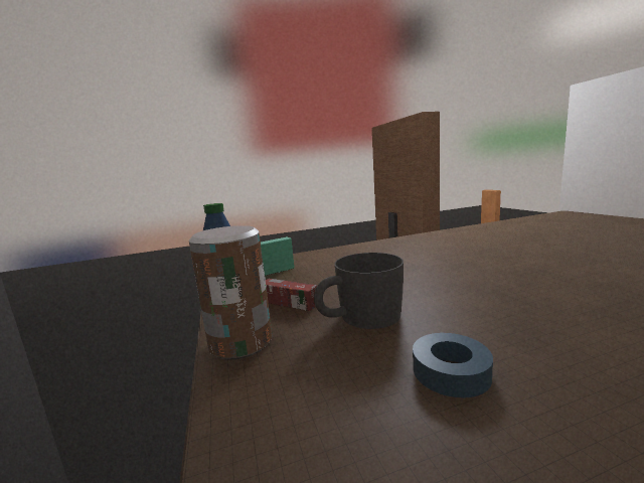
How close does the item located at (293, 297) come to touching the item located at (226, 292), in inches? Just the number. 2.3
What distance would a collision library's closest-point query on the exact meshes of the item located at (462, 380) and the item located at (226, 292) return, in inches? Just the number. 5.6
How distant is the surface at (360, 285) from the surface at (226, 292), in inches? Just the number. 5.3
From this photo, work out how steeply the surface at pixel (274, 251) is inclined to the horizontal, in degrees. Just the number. 90
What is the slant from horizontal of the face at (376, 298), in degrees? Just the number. 86
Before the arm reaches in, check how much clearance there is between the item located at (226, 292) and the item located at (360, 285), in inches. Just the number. 1.9
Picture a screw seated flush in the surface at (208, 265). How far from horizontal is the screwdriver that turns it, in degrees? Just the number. 0
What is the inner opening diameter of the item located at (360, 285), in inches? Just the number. 3.0
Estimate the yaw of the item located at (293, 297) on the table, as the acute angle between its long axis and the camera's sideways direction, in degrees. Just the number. 31
